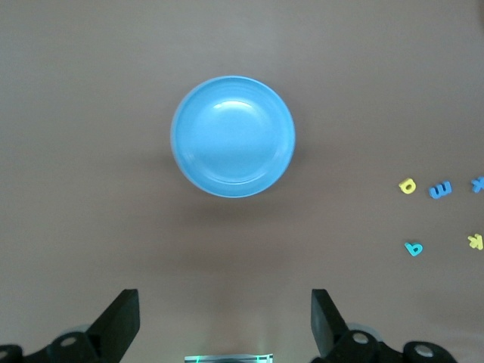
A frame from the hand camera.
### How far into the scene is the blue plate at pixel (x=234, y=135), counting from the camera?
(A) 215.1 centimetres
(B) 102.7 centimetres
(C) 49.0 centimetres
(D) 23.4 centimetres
C

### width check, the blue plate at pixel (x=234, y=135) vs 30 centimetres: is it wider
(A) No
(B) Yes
A

